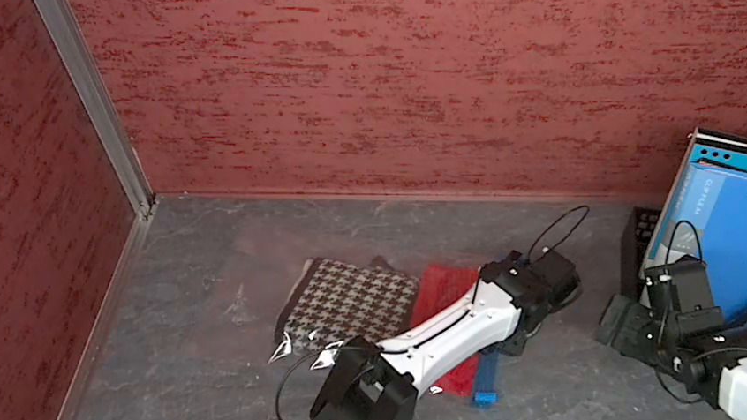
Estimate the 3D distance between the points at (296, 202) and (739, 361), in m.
0.854
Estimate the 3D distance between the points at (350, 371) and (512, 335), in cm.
21.9
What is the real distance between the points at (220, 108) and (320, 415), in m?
0.656
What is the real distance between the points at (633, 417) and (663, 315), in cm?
31.5
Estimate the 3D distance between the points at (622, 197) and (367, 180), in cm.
50.4
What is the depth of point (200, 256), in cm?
114.2
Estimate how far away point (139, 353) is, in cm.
102.1
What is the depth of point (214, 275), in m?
1.114
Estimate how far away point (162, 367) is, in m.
0.996
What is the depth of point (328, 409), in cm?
67.0
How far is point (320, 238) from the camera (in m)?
1.170
